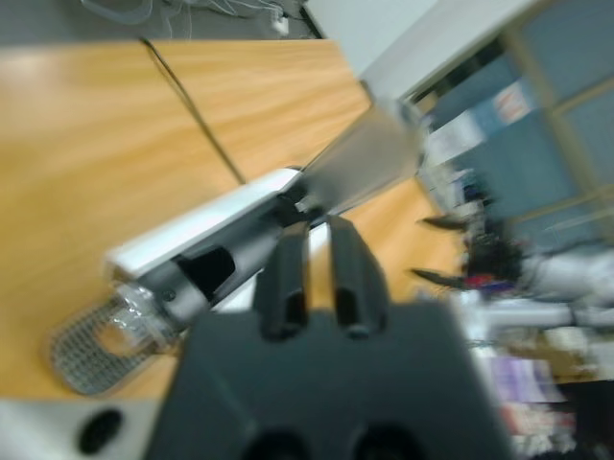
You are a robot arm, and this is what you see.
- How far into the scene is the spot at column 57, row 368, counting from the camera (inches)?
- Approximately 11.7 in
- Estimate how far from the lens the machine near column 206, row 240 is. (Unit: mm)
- Approximately 216 mm
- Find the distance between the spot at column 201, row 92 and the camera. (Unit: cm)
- Approximately 50.3 cm
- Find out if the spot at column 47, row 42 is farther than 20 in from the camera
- Yes
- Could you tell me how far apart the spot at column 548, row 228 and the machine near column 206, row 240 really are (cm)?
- Approximately 263.7 cm
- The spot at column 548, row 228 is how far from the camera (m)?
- Approximately 2.107 m
